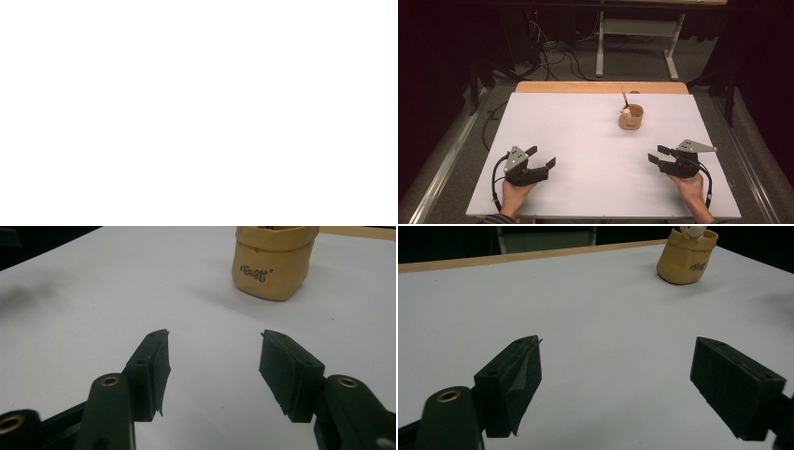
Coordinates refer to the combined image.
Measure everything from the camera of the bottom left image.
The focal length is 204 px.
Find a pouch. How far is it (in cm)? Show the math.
Pixel: (273, 260)
Endpoints: (233, 263), (308, 263)
Size in pixels = 308 − 233 = 75 px
Actual size ≈ 7.7 cm
Depth = focal length × actual size / size in pixels = 204 × 7.7 / 75 = 20.9 cm
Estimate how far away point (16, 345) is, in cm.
25.1
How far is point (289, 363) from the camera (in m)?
0.078
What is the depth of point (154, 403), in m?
0.078
